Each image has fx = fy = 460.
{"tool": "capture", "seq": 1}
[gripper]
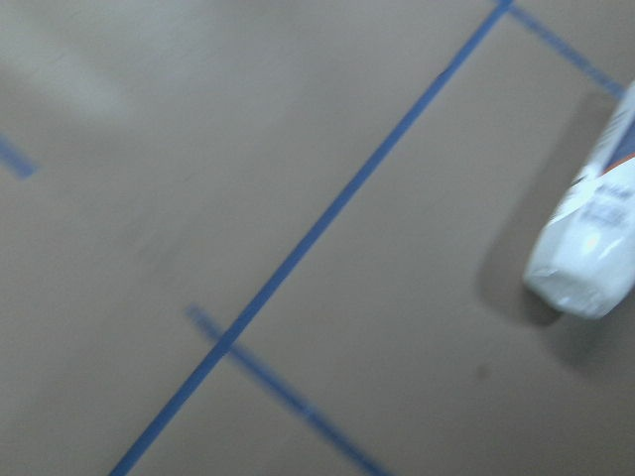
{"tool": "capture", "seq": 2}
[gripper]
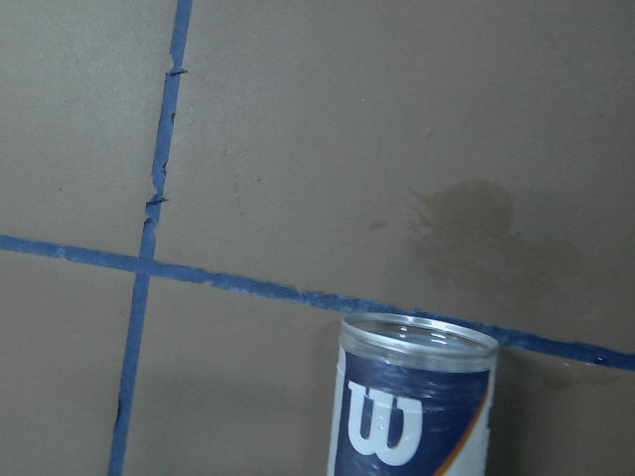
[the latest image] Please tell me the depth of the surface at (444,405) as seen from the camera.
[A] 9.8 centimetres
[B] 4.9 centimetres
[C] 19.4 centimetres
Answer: C
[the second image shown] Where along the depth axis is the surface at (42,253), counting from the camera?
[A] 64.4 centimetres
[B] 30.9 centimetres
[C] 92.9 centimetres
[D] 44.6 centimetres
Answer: B
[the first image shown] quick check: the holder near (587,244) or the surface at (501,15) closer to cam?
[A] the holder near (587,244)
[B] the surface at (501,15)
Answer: A
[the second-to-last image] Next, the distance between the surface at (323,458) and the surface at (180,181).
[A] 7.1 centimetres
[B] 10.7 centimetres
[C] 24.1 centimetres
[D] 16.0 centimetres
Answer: C
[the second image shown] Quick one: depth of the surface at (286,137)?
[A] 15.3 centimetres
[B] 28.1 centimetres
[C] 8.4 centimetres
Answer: B
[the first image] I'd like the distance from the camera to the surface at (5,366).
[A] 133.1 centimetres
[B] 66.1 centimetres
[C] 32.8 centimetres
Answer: C
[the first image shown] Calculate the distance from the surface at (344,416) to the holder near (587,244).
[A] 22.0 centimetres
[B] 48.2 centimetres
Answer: A
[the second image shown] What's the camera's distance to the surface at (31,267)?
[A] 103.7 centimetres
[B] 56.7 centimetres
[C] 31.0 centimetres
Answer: C
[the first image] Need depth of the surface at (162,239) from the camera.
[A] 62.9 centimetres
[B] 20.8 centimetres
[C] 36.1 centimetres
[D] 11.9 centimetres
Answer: C
